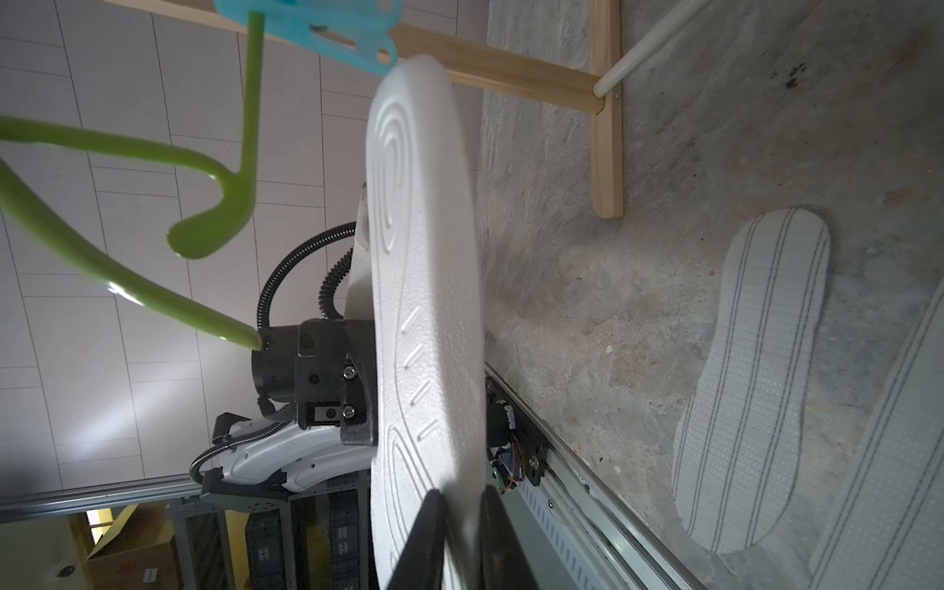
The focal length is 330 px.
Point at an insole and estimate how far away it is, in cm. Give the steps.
Pixel: (735, 459)
Opposite edges: (721, 552), (772, 211)
Apparent size = √((772 - 721)² + (552 - 211)²) = 345 px
True size ≈ 22.0 cm
Depth = focal length × true size / apparent size = 330 × 22.0 / 345 = 21.0 cm
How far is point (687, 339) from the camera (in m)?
0.258
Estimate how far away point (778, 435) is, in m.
0.203
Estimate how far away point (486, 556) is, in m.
0.068
